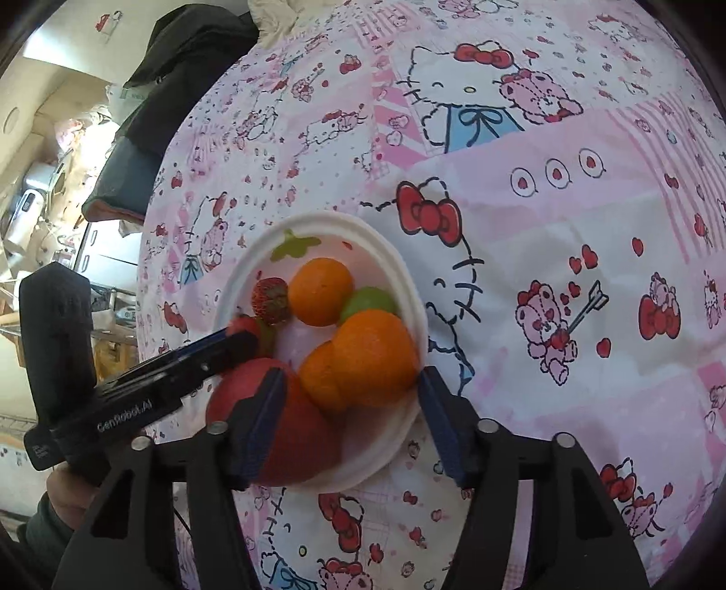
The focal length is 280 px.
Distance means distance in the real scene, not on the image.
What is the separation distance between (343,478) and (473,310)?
0.120 meters

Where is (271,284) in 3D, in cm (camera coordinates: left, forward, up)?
(6.0, 20.3, 1.3)

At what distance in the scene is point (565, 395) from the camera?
9.9 cm

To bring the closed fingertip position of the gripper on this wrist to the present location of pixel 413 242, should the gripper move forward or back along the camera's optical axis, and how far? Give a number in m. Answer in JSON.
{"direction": "forward", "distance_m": 0.029}

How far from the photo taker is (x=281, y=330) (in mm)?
221

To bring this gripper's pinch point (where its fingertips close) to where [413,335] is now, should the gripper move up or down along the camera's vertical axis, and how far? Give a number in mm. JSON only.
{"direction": "up", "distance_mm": 20}

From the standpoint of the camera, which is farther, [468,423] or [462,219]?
[462,219]

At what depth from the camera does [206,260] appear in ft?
0.906

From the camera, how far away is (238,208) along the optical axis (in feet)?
0.899

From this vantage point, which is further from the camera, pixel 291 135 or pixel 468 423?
pixel 291 135

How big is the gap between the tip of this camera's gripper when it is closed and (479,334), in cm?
6.9

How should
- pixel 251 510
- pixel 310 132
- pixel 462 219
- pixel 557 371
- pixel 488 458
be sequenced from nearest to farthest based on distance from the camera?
1. pixel 488 458
2. pixel 557 371
3. pixel 462 219
4. pixel 251 510
5. pixel 310 132

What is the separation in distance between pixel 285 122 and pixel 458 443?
0.338 meters

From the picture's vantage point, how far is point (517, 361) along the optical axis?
0.392 ft

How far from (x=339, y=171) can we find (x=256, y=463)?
7.72 inches

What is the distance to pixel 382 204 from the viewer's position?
0.168 metres

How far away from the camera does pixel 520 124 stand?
4.64 inches

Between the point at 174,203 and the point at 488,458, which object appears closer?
the point at 488,458

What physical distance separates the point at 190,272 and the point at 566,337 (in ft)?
1.170

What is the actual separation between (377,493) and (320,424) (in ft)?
0.201

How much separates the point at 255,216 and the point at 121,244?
2594 millimetres

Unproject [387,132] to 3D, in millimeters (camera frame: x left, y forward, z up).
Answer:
(-24, 167, 117)

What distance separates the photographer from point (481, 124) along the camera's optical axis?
0.132 m

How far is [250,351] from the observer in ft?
0.552

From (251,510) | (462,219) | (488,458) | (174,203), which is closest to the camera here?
(488,458)

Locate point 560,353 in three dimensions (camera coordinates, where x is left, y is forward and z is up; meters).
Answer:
(-0.101, 0.106, -0.025)

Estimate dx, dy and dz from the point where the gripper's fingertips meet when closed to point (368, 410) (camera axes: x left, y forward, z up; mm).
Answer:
(-8, 24, -27)
